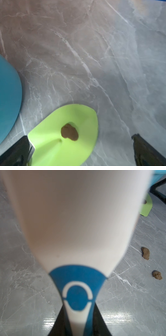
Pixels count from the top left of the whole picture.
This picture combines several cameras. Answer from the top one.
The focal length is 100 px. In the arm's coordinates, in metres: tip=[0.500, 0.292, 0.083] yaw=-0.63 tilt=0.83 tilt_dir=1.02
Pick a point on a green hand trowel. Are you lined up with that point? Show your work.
Green hand trowel: pixel (51, 152)
Spot straight below the gripper: (85, 135)
Gap right in the picture: about -0.046 m
Gap up in the picture: about -0.021 m
Picture right, in the arm's axes = (cos(yaw), sin(yaw)) = (cos(-0.63), sin(-0.63)) = (0.808, -0.589)
Picture up, in the arm's axes = (-sin(yaw), cos(yaw)) = (0.589, 0.808)
Move = gap right * picture right + gap up * picture up = -0.046 * (0.808, -0.589) + (-0.021) * (0.589, 0.808) = (-0.050, 0.010) m
Target = tip + move = (0.500, 0.292) + (-0.050, 0.010) = (0.450, 0.302) m
Distance to move = sqrt((-0.050)^2 + 0.010^2) = 0.051 m
Lined up (within 0.02 m)? 0.051 >= 0.02, so no
